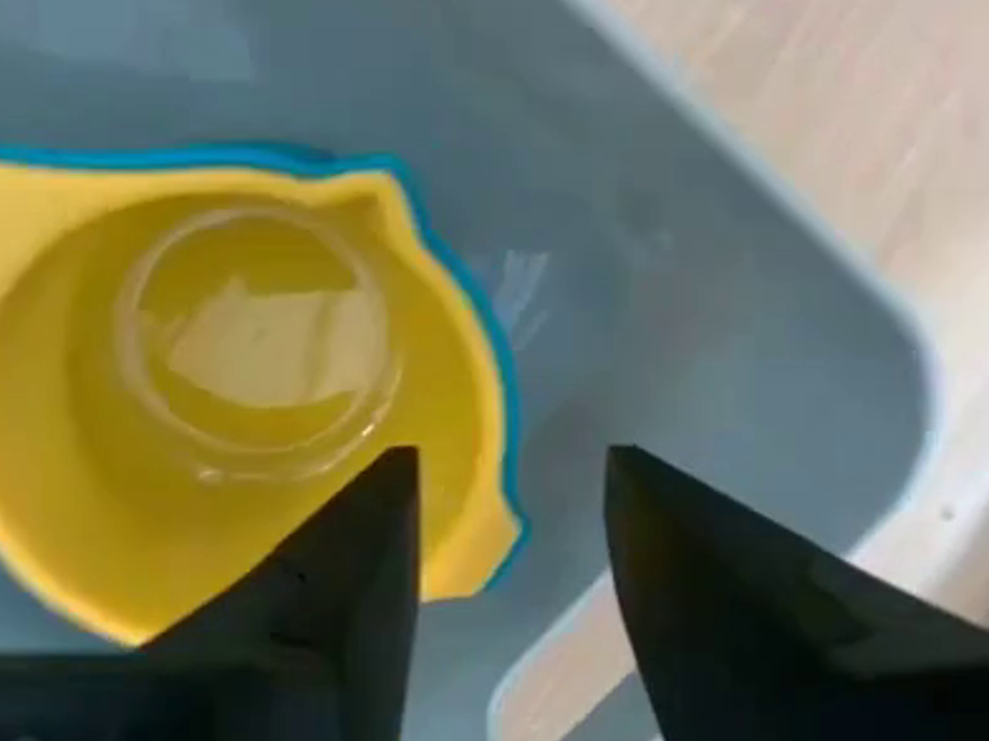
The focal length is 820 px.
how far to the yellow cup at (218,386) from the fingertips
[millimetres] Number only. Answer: 81
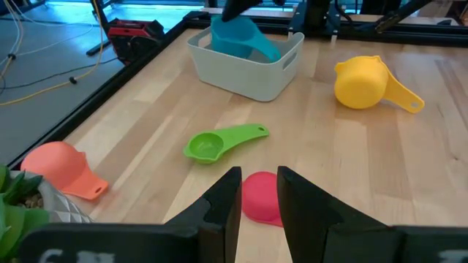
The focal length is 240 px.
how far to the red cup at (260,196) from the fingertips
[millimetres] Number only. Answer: 170
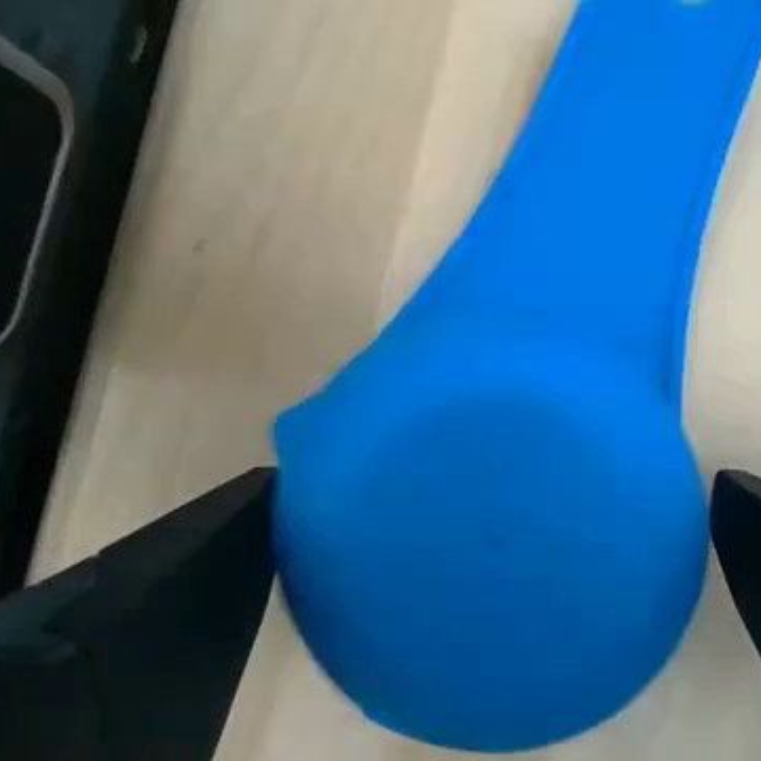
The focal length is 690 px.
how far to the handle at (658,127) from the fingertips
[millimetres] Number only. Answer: 65
